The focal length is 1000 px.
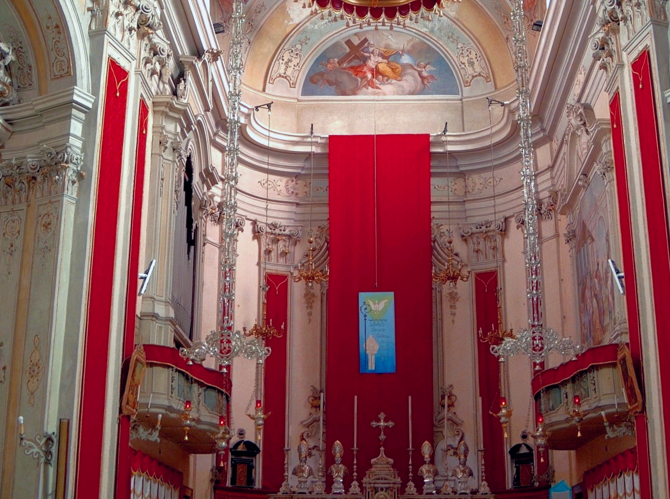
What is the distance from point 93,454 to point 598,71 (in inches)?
366

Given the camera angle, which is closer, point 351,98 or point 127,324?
point 127,324

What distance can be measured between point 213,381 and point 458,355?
24.5ft

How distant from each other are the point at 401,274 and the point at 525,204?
381cm

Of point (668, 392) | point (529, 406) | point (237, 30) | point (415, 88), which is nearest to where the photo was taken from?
point (668, 392)

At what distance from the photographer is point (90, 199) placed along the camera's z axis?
40.3 ft

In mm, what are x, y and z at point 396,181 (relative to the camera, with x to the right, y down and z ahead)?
(1306, -1441, 21169)

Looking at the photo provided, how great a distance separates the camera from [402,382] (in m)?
20.0

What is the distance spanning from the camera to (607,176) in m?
15.2

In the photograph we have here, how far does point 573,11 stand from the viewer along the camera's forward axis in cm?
1633

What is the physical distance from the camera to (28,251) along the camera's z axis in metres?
12.4

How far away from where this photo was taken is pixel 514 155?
2132cm

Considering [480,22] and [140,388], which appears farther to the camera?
[480,22]

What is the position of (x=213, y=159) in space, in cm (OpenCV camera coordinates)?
(-251, -185, 2057)

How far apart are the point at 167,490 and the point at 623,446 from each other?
688cm

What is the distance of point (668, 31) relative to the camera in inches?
488

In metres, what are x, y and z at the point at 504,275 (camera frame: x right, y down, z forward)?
(3.56, 0.54, 21.03)

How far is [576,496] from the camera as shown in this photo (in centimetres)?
1721

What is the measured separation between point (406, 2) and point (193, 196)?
205 inches

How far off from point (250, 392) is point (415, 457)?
3504mm

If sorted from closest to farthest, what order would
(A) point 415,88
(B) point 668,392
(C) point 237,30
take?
1. (B) point 668,392
2. (C) point 237,30
3. (A) point 415,88

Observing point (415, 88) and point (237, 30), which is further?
point (415, 88)

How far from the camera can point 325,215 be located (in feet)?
73.2
